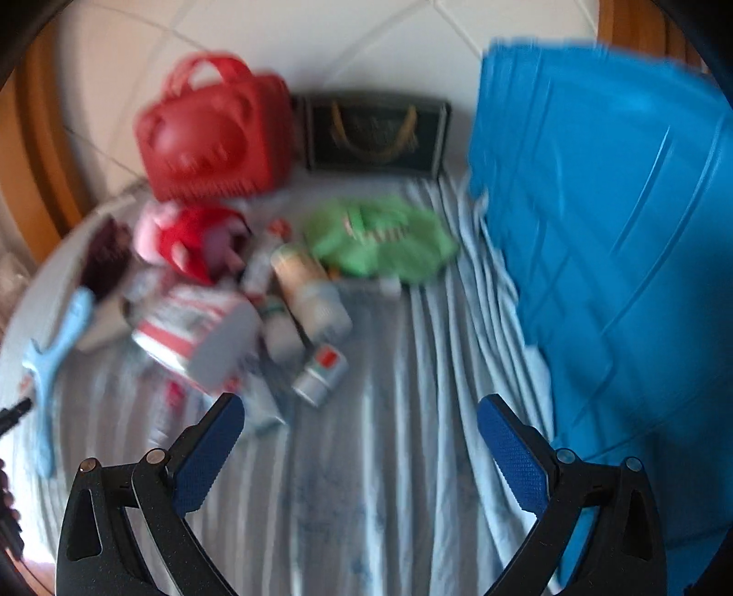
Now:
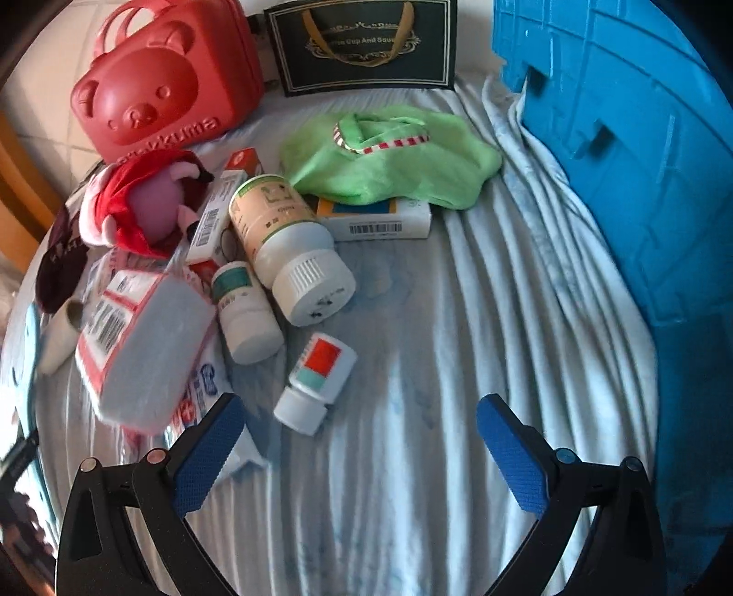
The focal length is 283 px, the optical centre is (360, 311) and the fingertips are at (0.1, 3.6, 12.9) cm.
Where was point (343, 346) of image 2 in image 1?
[340, 354]
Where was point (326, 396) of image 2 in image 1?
[328, 383]
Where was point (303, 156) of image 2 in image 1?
[321, 232]
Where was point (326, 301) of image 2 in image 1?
[334, 332]
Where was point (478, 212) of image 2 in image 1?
[432, 285]
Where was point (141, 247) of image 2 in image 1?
[203, 276]
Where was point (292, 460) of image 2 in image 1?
[300, 423]
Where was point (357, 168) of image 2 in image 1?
[357, 248]
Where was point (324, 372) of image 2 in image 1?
[328, 367]
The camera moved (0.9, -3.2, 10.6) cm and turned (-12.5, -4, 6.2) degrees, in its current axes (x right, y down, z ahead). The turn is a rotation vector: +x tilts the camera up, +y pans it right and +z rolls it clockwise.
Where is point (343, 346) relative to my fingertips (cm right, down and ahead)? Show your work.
In image 1: (340, 354)
Lens distortion: small
Corrected for the turn = (340, 354) rotated by (12.5, 4, -6.2) degrees = (361, 293)
Shift in y = 293 − 346 = -53 px
Pixels from centre = 293 − 311 = -18 px
Depth = (focal length × move down − pixels from centre × move ahead) ÷ shift = (283 × (-3.2) − (-18) × 10.6) ÷ (-53) = (-905.6 − (-190.8)) ÷ (-53) = -714.8 ÷ (-53) = 13.5 cm
Right of the camera = (x − centre x) × depth ÷ focal length = (343 − 360) × 13.5 ÷ 283 = -0.8 cm
Down from the camera = (y − centre y) × depth ÷ focal length = (346 − 311) × 13.5 ÷ 283 = 1.7 cm
Offset = (right, down, depth) − fingertips = (-0.8, 1.7, 13.5) − (0.1, 3.6, 12.9) = (-0.9, -1.9, 0.6) cm
If I closed now, would that point be between the fingertips? maybe
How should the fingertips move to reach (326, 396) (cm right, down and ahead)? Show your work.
In image 1: (328, 383)
Lens distortion: small
Corrected for the turn = (328, 383) rotated by (12.5, 4, -6.2) degrees = (353, 322)
Shift in y = 322 − 396 = -74 px
Pixels from centre = 322 − 311 = 11 px
Depth = (focal length × move down − pixels from centre × move ahead) ÷ shift = (283 × (-3.2) − 11 × 10.6) ÷ (-74) = (-905.6 − 116.6) ÷ (-74) = -1022.2 ÷ (-74) = 13.8 cm
Right of the camera ≈ -1.7 cm
Down from the camera ≈ 4.3 cm
Offset = (right, down, depth) − fingertips = (-1.7, 4.3, 13.8) − (0.1, 3.6, 12.9) = (-1.8, 0.7, 0.9) cm
If I closed now, would that point be between the fingertips? maybe
